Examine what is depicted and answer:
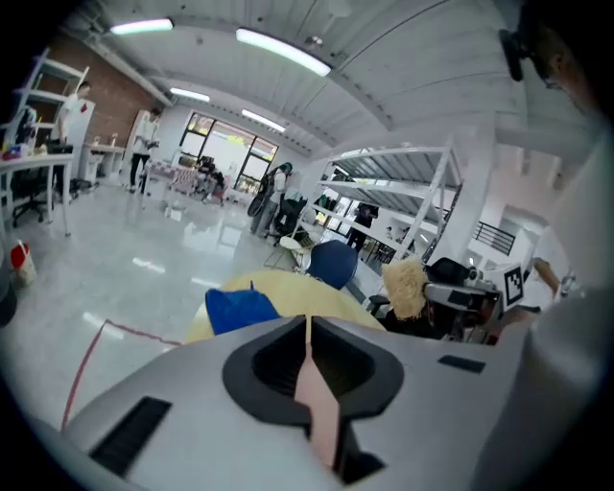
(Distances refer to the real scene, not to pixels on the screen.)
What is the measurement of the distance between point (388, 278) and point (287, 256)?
254.0 centimetres

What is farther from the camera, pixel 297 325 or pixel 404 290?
pixel 404 290

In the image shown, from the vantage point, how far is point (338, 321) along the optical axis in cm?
9.8

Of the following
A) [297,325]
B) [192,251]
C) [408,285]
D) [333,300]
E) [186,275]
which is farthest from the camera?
[192,251]

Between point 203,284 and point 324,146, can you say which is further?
point 324,146

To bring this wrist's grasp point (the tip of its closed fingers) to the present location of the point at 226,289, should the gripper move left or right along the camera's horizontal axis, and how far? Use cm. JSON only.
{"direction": "left", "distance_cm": 20.4}

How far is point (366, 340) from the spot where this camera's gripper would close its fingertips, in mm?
50

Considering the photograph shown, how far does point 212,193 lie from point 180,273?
3.25m

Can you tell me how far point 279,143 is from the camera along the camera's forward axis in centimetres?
465.3

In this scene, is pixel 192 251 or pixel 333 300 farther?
pixel 192 251

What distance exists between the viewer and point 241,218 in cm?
359.9

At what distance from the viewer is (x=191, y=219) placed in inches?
88.34

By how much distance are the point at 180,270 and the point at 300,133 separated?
489.9 cm

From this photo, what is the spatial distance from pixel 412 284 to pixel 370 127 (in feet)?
11.42

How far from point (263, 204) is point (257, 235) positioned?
690 millimetres

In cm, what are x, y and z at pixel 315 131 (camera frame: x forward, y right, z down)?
(332.9, 22.7, -308.4)

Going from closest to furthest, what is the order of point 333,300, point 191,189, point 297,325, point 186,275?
point 297,325 < point 333,300 < point 186,275 < point 191,189

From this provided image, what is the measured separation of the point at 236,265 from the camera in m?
1.78

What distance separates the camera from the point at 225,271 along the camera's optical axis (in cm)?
157.2

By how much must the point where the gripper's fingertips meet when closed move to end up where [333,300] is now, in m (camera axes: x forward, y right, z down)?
(0.401, 0.090, 0.148)

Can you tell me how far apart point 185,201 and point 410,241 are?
415.5cm

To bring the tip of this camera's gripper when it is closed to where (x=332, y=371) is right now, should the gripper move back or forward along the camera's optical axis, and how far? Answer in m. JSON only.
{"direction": "back", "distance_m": 0.030}

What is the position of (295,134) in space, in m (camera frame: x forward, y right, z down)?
(4.201, -0.394, -3.762)

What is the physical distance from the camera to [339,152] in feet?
11.58

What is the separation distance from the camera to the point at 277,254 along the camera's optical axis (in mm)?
2634

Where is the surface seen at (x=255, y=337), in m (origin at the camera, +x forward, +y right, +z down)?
(0.071, -0.028, 0.051)

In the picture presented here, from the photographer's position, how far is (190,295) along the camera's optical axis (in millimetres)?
1030
